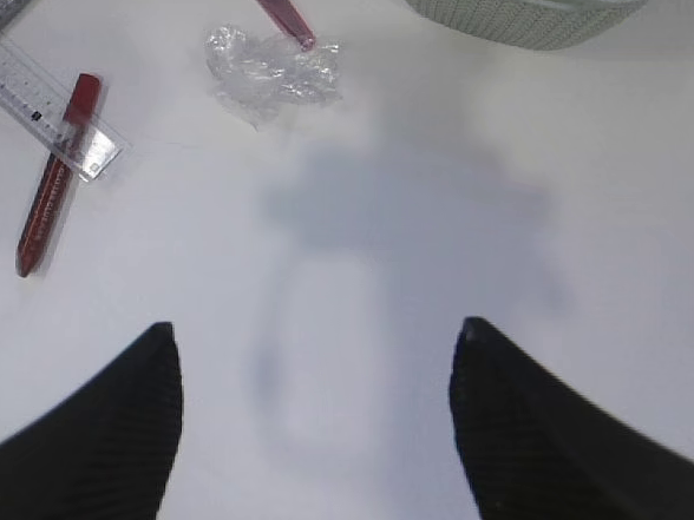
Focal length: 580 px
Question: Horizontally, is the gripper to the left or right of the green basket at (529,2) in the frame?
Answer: left

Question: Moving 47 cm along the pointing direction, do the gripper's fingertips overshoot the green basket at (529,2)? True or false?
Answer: true

